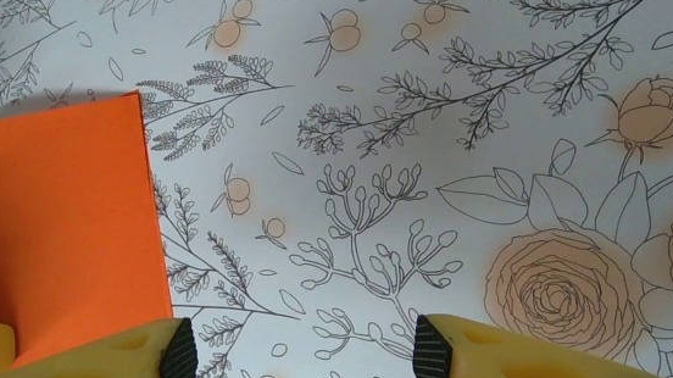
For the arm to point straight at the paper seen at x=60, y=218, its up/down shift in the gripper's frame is 3.4 centimeters down.
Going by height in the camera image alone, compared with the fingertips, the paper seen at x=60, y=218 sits higher.
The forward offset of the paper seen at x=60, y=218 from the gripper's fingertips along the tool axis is 9.7 centimeters.
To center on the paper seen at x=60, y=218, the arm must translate left.
